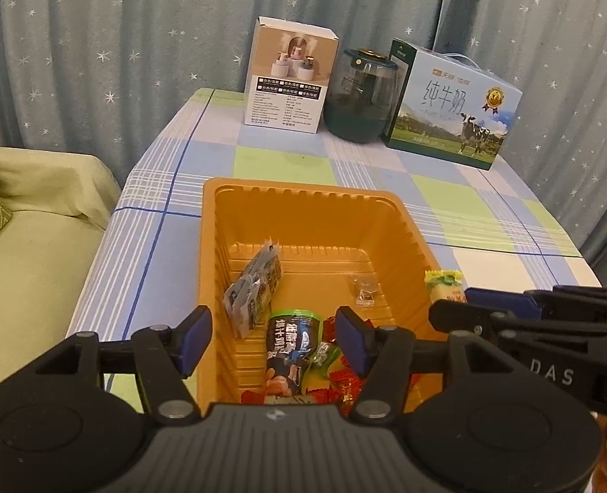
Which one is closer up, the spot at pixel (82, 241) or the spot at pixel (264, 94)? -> the spot at pixel (264, 94)
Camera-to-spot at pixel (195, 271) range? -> 31.7 centimeters
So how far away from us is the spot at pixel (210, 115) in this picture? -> 56.9 centimeters
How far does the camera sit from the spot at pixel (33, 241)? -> 64.8 centimeters
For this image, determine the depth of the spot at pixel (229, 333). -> 25.6 centimeters
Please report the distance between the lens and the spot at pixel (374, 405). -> 6.4 centimeters
